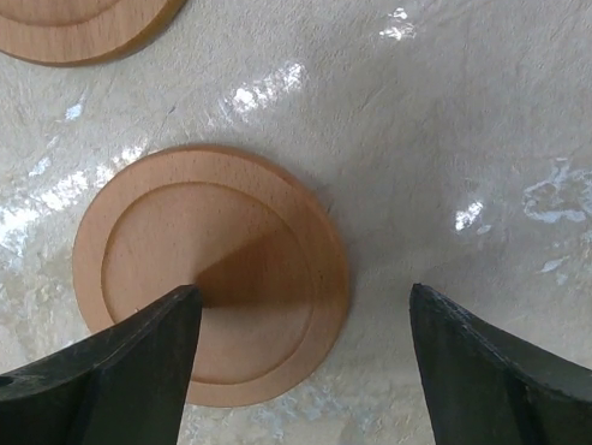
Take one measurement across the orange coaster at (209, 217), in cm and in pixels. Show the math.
True size ≈ 8.8 cm
Edges: (103, 189), (328, 352)
Size in pixels = √((328 - 103)² + (352 - 189)²) = 278 px
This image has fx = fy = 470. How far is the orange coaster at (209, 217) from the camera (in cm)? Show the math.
Distance = focal length × true size / size in pixels = 470 × 8.8 / 278 = 14.9 cm
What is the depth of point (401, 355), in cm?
16.1
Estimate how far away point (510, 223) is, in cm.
14.4
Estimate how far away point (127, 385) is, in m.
0.090
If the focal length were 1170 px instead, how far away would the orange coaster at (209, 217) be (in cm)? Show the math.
Distance = focal length × true size / size in pixels = 1170 × 8.8 / 278 = 37.0 cm
